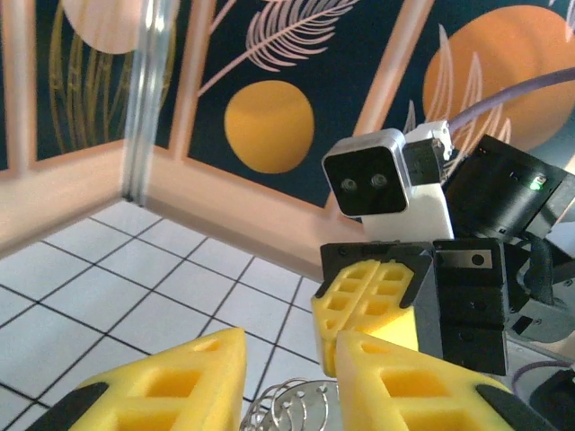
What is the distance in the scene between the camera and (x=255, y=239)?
2.549 feet

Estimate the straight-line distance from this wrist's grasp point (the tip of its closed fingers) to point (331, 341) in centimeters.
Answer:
5.6

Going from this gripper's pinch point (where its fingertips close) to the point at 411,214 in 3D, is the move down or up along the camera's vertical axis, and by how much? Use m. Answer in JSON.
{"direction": "up", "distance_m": 0.036}

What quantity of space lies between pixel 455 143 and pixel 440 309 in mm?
506

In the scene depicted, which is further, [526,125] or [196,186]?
[196,186]

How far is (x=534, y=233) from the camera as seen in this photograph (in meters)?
0.25

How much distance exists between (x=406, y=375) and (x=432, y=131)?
0.516ft

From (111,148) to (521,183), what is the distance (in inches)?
27.19

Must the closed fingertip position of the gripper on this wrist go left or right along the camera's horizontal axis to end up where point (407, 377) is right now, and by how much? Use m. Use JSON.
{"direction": "right", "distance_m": 0.023}

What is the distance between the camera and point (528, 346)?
69.5cm

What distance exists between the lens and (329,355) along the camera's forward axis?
0.14 meters

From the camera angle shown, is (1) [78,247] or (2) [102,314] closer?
(2) [102,314]

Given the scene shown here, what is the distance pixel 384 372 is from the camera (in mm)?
70

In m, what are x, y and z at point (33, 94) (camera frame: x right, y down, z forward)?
(-0.349, -0.170, 0.487)

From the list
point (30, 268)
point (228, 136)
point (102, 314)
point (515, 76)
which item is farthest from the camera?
point (228, 136)

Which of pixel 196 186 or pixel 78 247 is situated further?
pixel 196 186

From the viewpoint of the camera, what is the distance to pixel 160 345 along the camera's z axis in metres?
0.45

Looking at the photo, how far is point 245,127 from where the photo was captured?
69.7cm

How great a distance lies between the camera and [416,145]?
183 millimetres

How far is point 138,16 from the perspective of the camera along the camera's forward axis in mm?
628

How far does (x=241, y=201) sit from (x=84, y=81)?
1.150 feet

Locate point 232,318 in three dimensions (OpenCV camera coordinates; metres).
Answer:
(-0.080, 0.151, 0.531)

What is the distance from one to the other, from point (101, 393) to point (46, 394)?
1.292 feet

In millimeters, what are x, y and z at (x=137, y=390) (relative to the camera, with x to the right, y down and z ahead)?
(-27, 31, 63)

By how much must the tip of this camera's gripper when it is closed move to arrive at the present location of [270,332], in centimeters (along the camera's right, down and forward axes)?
(-2.4, 13.7, 43.5)

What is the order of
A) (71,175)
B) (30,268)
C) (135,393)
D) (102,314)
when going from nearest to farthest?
(135,393), (102,314), (30,268), (71,175)

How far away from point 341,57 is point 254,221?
36.1cm
